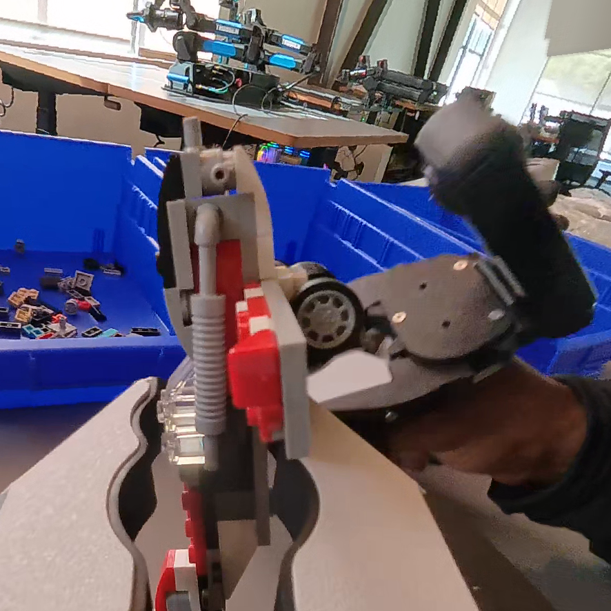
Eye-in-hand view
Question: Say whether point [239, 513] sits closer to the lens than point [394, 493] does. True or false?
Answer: false

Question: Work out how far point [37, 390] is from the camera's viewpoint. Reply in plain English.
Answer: Point [37, 390] lies at roughly 304 millimeters from the camera.

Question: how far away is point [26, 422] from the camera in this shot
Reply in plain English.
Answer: Along the camera's viewing axis, point [26, 422] is 304 millimeters out.

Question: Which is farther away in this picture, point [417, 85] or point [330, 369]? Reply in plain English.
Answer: Of point [417, 85] and point [330, 369], the more distant from the viewpoint is point [417, 85].

